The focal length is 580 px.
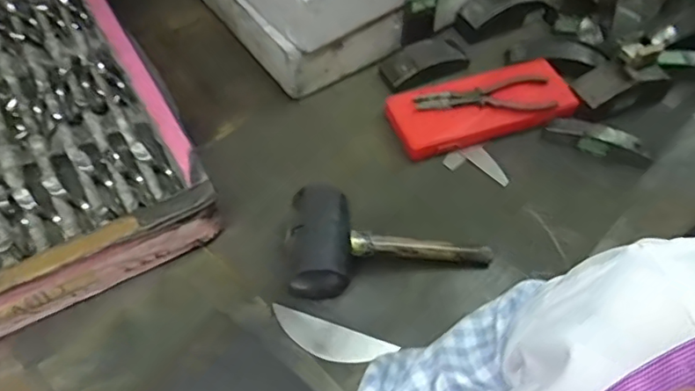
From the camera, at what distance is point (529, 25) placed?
0.94m

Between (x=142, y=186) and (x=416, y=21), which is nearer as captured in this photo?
(x=142, y=186)

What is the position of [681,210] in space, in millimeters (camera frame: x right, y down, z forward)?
(448, 20, 786)

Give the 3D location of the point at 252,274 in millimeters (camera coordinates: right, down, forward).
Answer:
(-110, 91, 665)

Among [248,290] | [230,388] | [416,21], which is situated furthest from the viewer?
[416,21]

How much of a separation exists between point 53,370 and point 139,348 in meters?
0.09

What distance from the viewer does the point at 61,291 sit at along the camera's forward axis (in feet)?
1.97

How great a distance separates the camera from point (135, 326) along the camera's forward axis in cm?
62.9

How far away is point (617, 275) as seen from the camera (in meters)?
0.24

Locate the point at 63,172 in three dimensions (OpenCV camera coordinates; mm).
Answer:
(-351, -28, 713)

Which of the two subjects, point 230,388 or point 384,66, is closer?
point 230,388

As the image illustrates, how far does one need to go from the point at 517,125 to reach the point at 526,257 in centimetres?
21.0

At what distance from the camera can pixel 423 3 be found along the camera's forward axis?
32.08 inches

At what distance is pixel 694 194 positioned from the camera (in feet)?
2.60

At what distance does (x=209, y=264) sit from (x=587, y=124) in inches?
21.31

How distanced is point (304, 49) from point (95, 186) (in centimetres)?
31.2

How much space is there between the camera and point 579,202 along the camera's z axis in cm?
76.6

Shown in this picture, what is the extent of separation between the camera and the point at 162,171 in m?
0.71

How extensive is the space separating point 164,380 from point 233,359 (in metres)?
0.07

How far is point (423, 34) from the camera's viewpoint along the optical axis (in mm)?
861

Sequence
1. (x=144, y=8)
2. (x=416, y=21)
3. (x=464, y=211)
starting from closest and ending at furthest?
(x=464, y=211), (x=416, y=21), (x=144, y=8)

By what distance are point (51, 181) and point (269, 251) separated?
26.1 cm

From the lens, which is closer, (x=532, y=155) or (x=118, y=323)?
(x=118, y=323)
